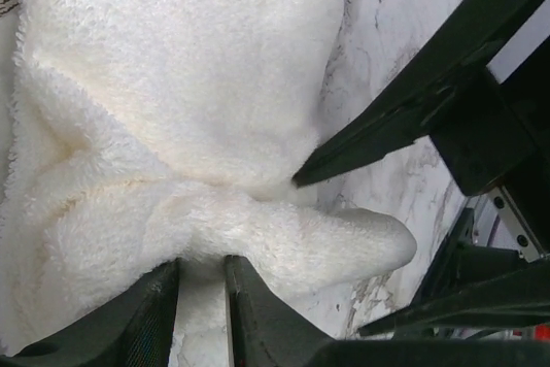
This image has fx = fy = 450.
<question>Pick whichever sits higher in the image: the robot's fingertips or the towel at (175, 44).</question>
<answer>the towel at (175, 44)</answer>
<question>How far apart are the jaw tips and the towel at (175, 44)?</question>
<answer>approx. 2.9 in</answer>
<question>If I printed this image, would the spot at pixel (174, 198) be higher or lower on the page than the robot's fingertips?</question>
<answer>higher</answer>
